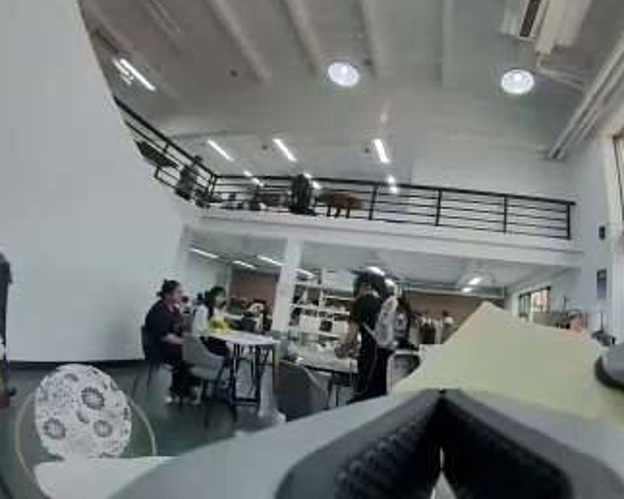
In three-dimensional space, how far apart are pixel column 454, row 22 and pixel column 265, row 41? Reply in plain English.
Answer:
The distance separating pixel column 454, row 22 and pixel column 265, row 41 is roughly 3.50 meters.
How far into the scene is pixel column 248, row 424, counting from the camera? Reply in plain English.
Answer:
In this image, the depth of pixel column 248, row 424 is roughly 2.71 meters.
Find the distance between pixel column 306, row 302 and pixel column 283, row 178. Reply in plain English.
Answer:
The segment joining pixel column 306, row 302 and pixel column 283, row 178 has a length of 2.67 meters.
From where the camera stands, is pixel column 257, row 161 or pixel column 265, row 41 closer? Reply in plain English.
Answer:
Out of pixel column 257, row 161 and pixel column 265, row 41, closest to the camera is pixel column 265, row 41.
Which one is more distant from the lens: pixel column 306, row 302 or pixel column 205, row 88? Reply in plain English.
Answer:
Seen from the camera, of pixel column 306, row 302 and pixel column 205, row 88 the further one is pixel column 205, row 88.
